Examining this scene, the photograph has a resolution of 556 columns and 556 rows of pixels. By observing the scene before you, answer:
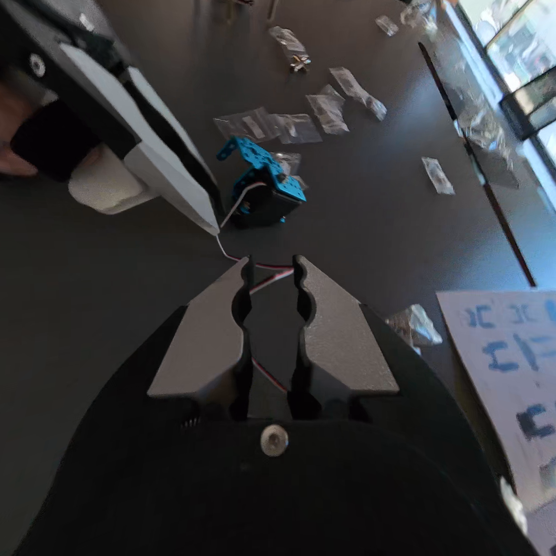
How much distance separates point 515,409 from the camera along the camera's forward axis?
23.1 cm

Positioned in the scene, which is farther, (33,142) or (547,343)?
(547,343)

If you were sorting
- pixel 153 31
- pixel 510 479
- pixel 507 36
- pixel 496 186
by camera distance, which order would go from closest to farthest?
pixel 510 479
pixel 153 31
pixel 496 186
pixel 507 36

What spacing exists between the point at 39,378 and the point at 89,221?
106 mm

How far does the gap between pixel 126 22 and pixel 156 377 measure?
1.205ft

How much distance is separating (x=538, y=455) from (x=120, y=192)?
15.83 inches

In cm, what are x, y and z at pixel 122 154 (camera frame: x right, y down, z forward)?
(-7.5, -6.0, 11.2)

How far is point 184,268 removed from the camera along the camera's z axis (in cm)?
18.2

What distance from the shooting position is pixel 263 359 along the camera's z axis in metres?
0.179

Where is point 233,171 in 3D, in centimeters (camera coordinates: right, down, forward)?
(-4.3, -10.4, 22.8)

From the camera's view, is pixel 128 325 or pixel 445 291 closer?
pixel 128 325

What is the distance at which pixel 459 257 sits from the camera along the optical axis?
302 millimetres

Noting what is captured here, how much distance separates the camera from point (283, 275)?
203mm

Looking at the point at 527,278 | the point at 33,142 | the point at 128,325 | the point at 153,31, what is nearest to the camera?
the point at 33,142

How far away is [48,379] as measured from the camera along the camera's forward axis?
13.6 cm

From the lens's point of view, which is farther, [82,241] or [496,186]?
[496,186]

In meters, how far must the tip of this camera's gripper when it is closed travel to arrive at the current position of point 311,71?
0.333

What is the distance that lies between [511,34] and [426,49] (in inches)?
165.83

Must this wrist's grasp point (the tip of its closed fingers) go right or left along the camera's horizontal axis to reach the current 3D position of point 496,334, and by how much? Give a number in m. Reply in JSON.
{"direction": "right", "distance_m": 0.256}

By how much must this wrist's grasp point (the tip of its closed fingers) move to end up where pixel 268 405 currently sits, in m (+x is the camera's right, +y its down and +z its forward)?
(-0.005, 0.106, 0.016)

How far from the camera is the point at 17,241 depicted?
153 mm

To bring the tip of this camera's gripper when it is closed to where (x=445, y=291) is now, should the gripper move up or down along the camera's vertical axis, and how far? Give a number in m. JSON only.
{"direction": "down", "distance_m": 0.029}

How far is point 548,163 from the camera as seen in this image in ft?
8.200

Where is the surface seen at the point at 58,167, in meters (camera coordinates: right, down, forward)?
(-0.111, -0.056, 0.118)

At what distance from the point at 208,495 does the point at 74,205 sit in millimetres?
209

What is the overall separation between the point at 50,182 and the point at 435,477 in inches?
10.12

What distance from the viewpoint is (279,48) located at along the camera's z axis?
32.2 cm
